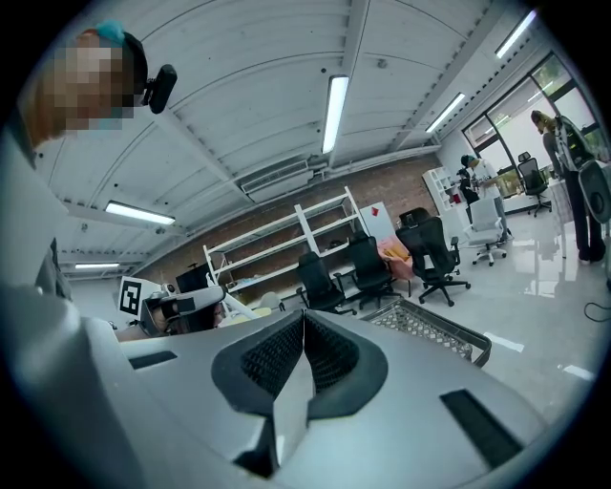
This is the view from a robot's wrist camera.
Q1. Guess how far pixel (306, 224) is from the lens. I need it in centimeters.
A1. Pixel (306, 224) sits 247 centimeters from the camera.

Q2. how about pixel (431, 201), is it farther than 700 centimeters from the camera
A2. No.

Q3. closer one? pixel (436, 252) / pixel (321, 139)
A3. Measured from the camera, the closer of pixel (436, 252) and pixel (321, 139) is pixel (436, 252).

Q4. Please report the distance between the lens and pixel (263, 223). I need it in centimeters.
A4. Seen from the camera, pixel (263, 223) lies at a depth of 314 centimeters.

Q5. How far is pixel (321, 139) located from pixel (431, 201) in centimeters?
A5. The distance of pixel (321, 139) from pixel (431, 201) is about 332 centimeters.

